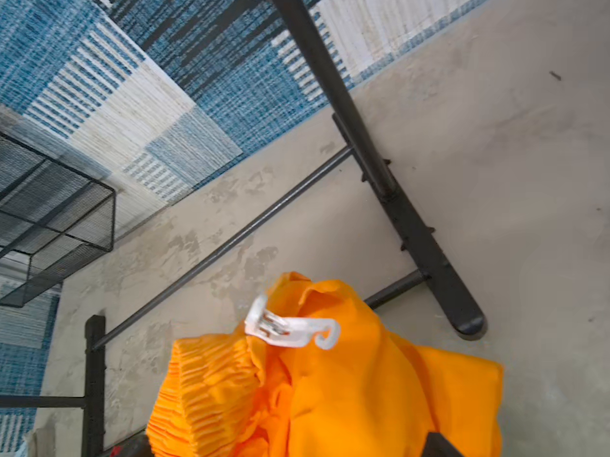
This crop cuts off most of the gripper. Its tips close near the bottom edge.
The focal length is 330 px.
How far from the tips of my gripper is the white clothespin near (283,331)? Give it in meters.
approximately 0.081 meters
